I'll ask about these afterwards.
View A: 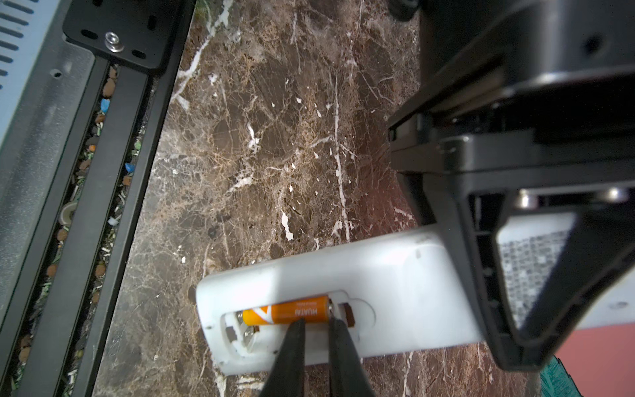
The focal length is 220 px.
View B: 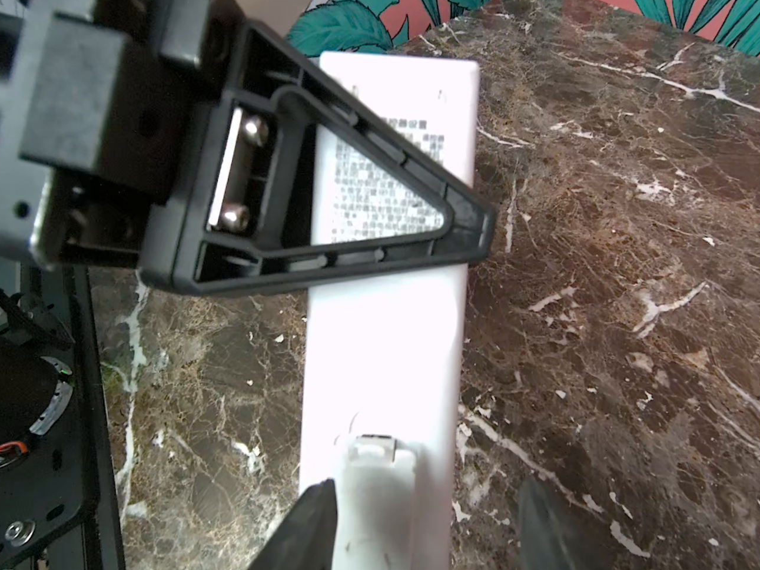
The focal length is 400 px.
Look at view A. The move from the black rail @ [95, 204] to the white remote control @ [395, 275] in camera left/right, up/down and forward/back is 216 mm right, 27 mm down and 97 mm back.
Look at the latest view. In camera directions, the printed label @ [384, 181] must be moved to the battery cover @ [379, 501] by 1 mm left, 86 mm down and 4 mm back.
